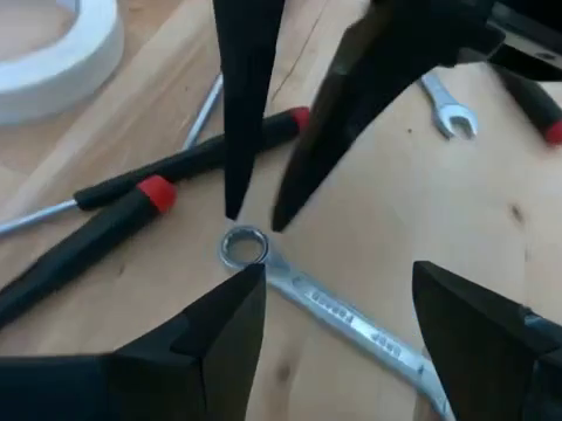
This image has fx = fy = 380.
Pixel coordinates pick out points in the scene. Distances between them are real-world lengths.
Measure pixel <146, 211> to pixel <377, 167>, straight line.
0.113 m
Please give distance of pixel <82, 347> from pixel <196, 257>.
0.050 m
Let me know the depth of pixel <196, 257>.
0.158 m
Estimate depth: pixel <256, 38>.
0.098 m
